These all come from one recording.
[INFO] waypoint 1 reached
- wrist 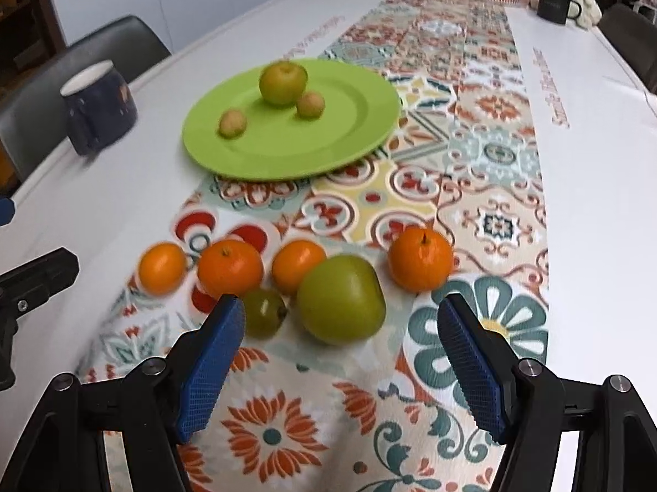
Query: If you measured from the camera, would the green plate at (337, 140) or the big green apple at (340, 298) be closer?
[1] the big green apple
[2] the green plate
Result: 1
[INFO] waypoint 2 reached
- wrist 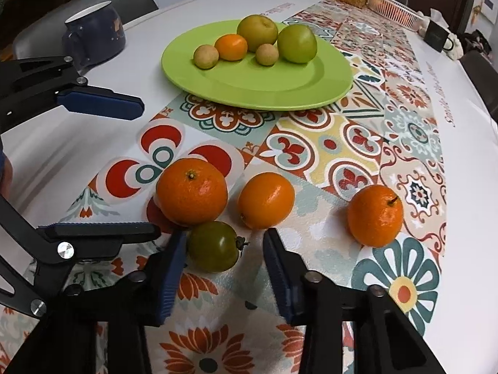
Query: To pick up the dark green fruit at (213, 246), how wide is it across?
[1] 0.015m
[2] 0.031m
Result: 2
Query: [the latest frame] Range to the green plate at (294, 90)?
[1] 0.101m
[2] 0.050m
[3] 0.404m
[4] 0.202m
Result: 4
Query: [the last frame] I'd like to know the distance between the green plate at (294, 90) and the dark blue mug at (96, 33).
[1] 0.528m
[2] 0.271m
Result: 2
